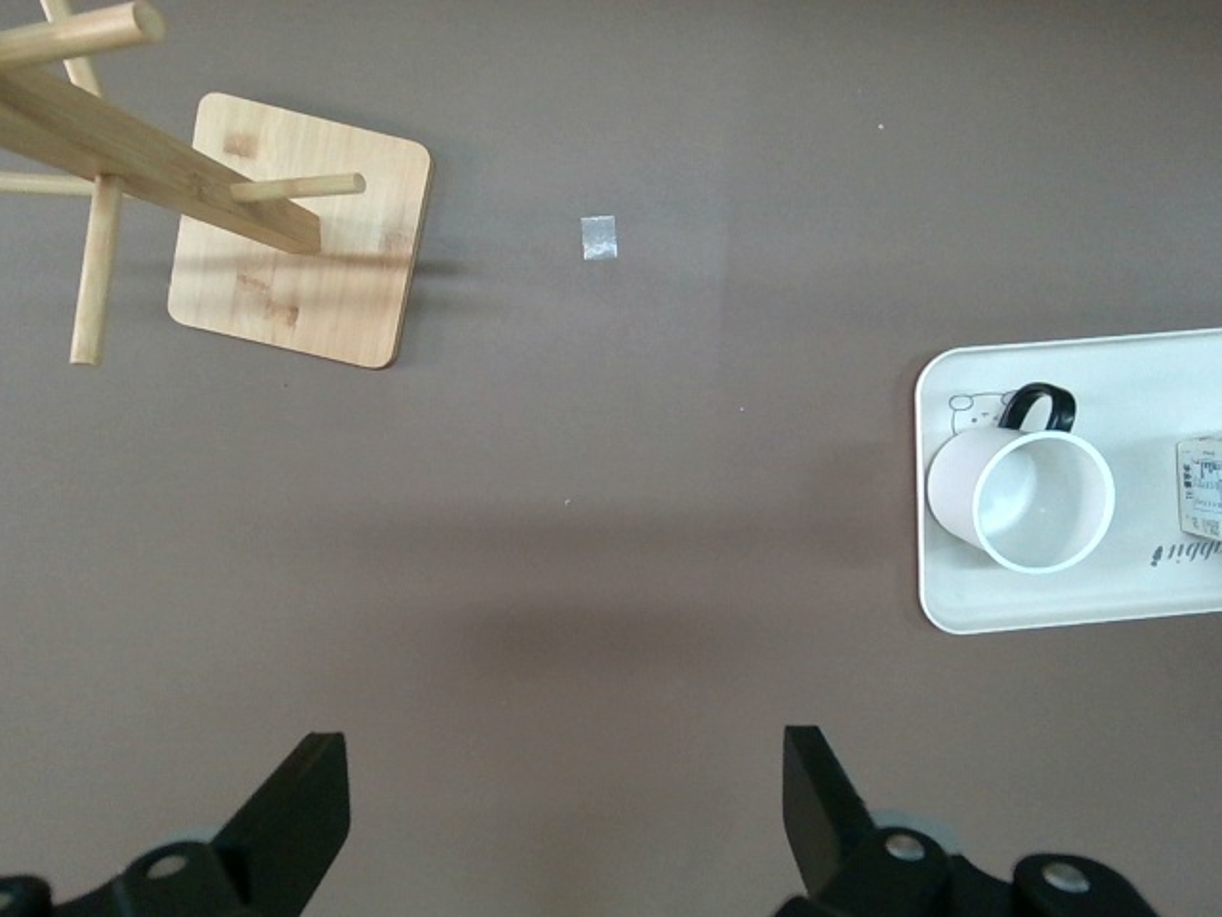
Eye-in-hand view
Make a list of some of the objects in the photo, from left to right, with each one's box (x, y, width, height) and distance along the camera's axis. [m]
1. wooden mug rack: [0, 0, 432, 369], 0.482 m
2. silver tape piece: [580, 216, 39, 44], 0.531 m
3. white tray: [915, 331, 307, 303], 0.557 m
4. white mug: [926, 382, 189, 191], 0.563 m

